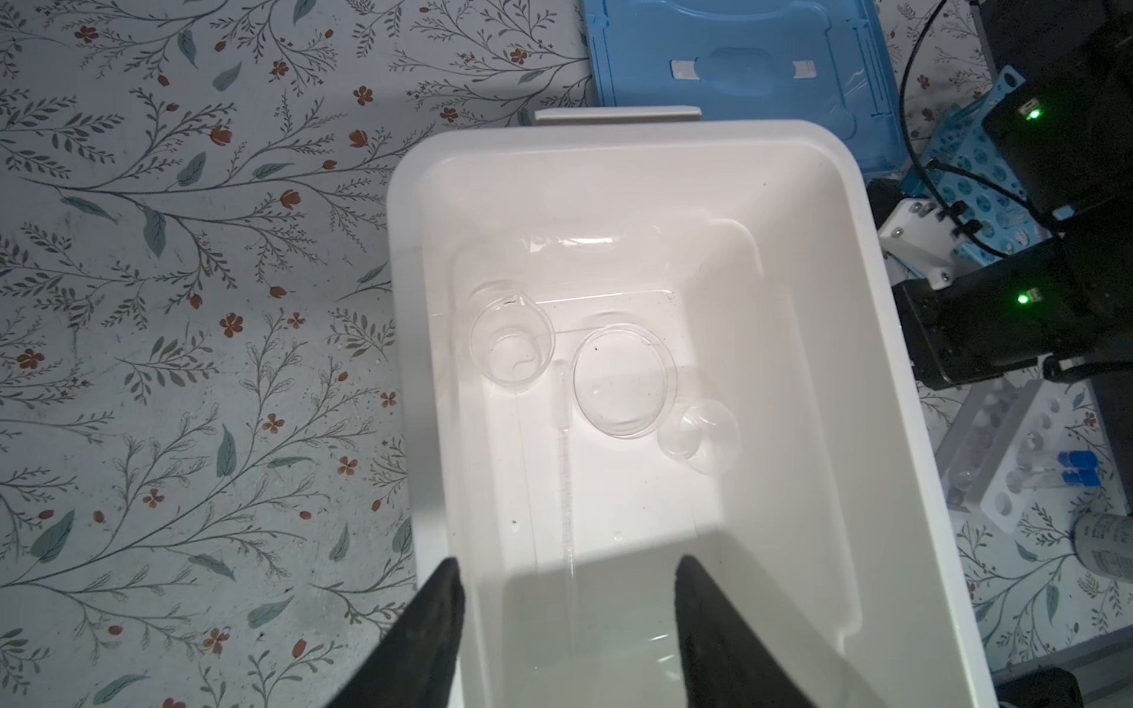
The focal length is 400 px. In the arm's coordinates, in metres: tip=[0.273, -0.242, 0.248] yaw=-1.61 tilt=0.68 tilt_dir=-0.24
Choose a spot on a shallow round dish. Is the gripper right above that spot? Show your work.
Shallow round dish: pixel (623, 362)
Where the gripper would land: (518, 482)
Gap right in the picture ≈ 0.090 m
Gap up in the picture ≈ 0.093 m
Picture right, in the arm's axes = (cos(yaw), sin(yaw)) = (cos(-1.61), sin(-1.61)) = (-0.039, -0.999)
Picture up, in the arm's axes = (-sin(yaw), cos(yaw)) = (0.999, -0.039)
Move = gap right * picture right + gap up * picture up = 0.090 * (-0.039, -0.999) + 0.093 * (0.999, -0.039) = (0.089, -0.094) m
New position = tip + move = (0.273, -0.242) + (0.089, -0.094) = (0.362, -0.336) m
Distance to move = sqrt(0.089^2 + (-0.094)^2) = 0.129 m
Lined up (within 0.02 m)? 0.129 >= 0.02, so no
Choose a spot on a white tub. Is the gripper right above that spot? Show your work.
White tub: pixel (702, 229)
Where the gripper would land: (518, 482)
Gap right in the picture ≈ 0.118 m
Gap up in the picture ≈ 0.162 m
Picture right, in the arm's axes = (cos(yaw), sin(yaw)) = (cos(-1.61), sin(-1.61)) = (-0.039, -0.999)
Picture up, in the arm's axes = (-sin(yaw), cos(yaw)) = (0.999, -0.039)
Move = gap right * picture right + gap up * picture up = 0.118 * (-0.039, -0.999) + 0.162 * (0.999, -0.039) = (0.157, -0.124) m
New position = tip + move = (0.273, -0.242) + (0.157, -0.124) = (0.430, -0.366) m
Distance to move = sqrt(0.157^2 + (-0.124)^2) = 0.200 m
Lined up (within 0.02 m)? 0.200 >= 0.02, so no
